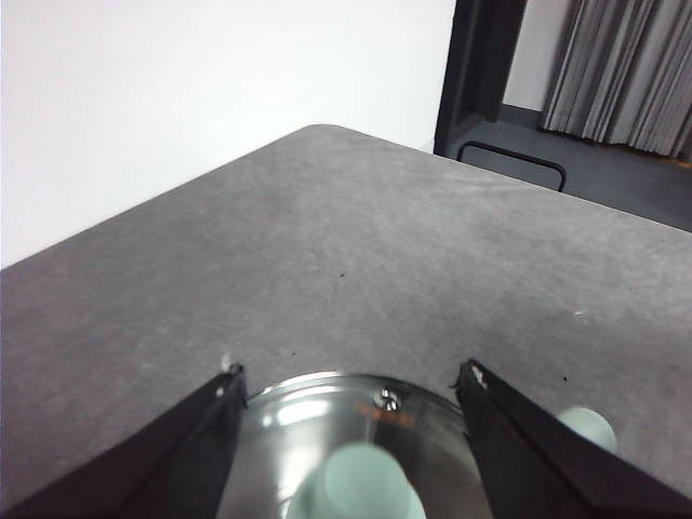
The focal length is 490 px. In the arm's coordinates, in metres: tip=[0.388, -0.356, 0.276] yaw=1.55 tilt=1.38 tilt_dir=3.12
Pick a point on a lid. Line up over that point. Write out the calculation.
Lid: pixel (323, 416)
Where the gripper would land: (356, 507)
Error right in the picture ≈ -0.016 m
Error up in the picture ≈ 0.079 m
Picture right, in the arm's axes = (cos(yaw), sin(yaw)) = (cos(1.55), sin(1.55)) = (0.021, 1.000)
Picture up, in the arm's axes = (-sin(yaw), cos(yaw)) = (-1.000, 0.021)
Move = error right × picture right + error up × picture up = -0.016 × (0.021, 1.000) + 0.079 × (-1.000, 0.021) = (-0.079, -0.014) m
Goal = tip + move = (0.388, -0.356) + (-0.079, -0.014) = (0.309, -0.370) m
Length of the move = √((-0.079)² + (-0.014)²) = 0.080 m
Lined up to begin with (within 0.02 m)? 0.080 ≥ 0.02, so no
